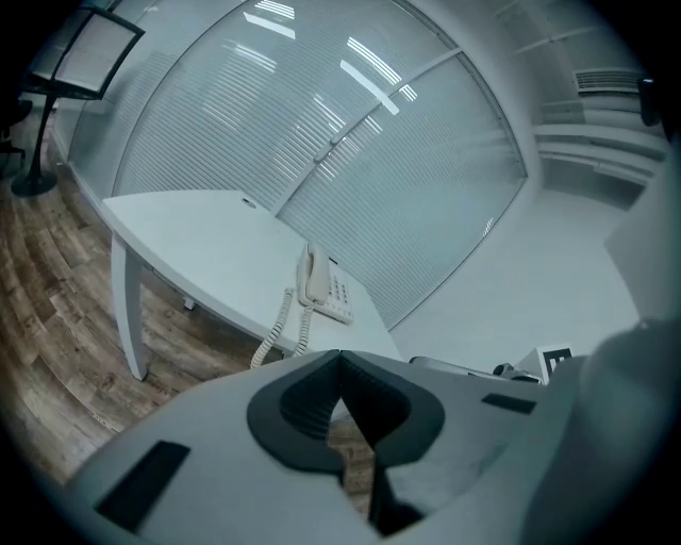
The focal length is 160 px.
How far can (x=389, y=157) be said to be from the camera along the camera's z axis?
0.68m

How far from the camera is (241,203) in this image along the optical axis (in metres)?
0.53

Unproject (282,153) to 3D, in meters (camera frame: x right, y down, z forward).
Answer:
(-0.266, -0.535, 0.608)

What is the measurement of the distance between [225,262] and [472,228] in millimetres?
1316

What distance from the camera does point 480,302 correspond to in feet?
2.67

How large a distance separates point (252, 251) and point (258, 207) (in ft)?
1.41

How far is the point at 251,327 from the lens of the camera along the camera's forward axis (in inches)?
8.28

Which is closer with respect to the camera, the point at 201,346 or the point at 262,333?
the point at 262,333

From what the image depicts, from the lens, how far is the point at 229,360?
759 mm

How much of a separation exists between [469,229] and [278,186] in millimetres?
1191

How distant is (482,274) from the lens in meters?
0.86

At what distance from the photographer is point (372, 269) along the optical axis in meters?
0.95

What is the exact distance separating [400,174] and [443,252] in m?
0.57

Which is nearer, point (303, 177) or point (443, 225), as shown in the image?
point (303, 177)

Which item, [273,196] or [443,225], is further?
[443,225]

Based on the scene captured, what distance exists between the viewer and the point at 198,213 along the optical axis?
286mm

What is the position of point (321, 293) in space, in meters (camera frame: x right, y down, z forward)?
(-0.042, 0.046, 0.344)

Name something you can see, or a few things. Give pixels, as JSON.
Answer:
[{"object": "glass wall", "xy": [351, 75]}]
